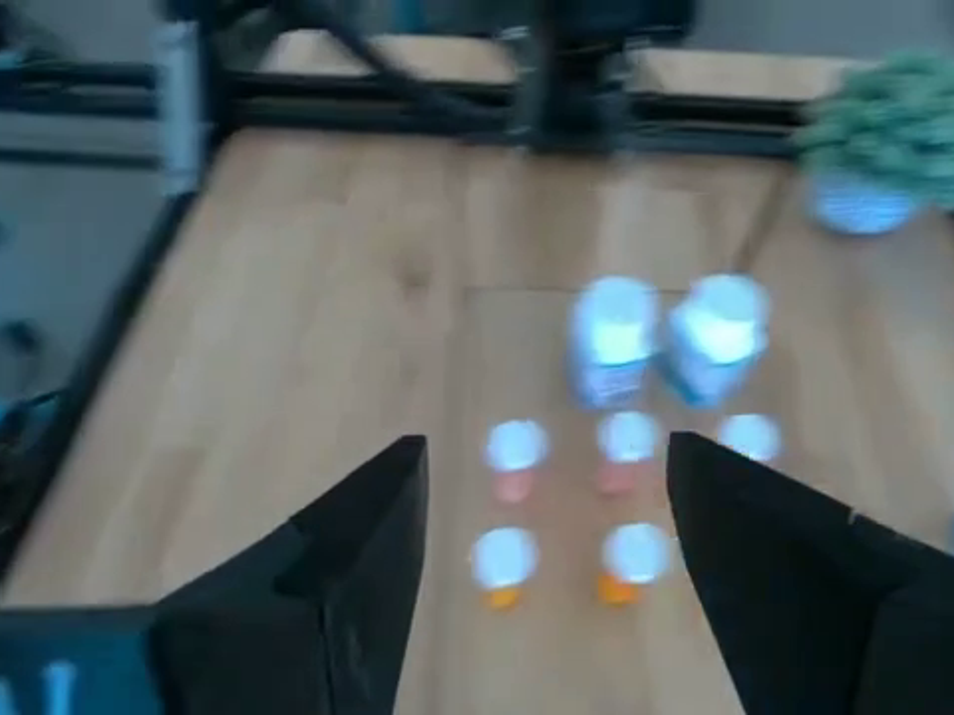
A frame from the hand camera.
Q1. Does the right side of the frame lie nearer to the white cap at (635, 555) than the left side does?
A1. yes

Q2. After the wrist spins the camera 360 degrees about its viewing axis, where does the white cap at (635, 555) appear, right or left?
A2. right

